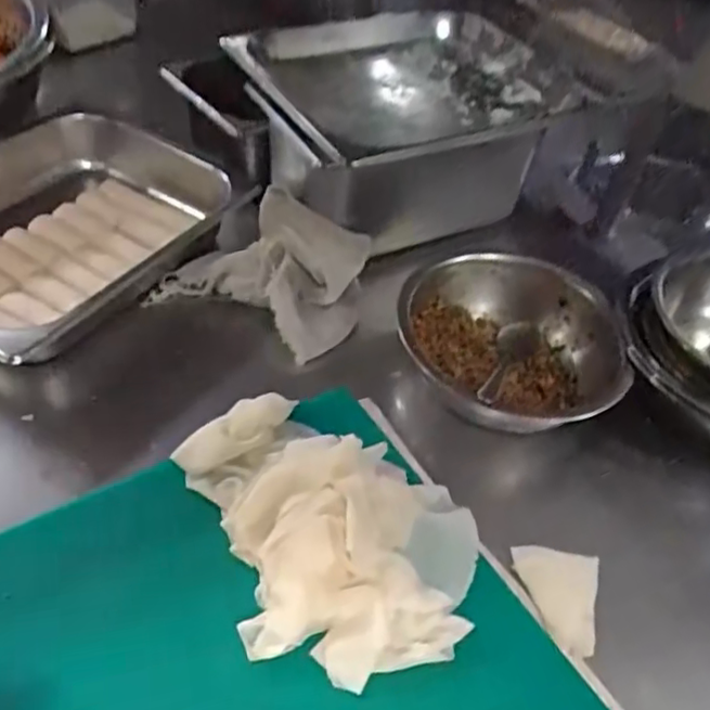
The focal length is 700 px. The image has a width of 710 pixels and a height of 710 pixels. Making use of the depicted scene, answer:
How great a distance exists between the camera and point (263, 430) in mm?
556

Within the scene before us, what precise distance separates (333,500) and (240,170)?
503mm

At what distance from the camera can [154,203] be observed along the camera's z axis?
2.521 feet

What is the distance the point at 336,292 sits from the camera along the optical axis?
0.69m

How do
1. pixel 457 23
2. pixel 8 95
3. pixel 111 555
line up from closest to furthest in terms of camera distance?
1. pixel 111 555
2. pixel 8 95
3. pixel 457 23

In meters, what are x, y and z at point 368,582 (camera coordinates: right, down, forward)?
(0.009, 0.155, 0.473)

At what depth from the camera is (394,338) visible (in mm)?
685

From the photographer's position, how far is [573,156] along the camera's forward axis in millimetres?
1087

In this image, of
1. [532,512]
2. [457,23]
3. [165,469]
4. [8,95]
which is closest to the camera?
[165,469]

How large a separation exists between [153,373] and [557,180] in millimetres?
754

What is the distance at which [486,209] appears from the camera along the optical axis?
77.5 centimetres

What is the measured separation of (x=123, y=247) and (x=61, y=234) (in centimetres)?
6.7

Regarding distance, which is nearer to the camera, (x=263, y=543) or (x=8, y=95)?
(x=263, y=543)

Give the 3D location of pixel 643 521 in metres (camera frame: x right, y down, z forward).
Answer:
(0.269, 0.156, 0.651)

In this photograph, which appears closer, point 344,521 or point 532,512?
point 344,521

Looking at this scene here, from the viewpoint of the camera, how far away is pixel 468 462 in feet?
2.25

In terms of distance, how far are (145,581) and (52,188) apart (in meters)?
0.49

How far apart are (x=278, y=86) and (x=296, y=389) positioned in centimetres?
30.4

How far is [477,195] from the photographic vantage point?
29.22 inches

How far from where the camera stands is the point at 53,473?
1.806 ft

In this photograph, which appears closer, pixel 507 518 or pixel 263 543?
pixel 263 543

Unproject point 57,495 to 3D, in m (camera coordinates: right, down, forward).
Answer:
(-0.233, 0.110, 0.543)

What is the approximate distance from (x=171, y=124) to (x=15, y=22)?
0.745 feet
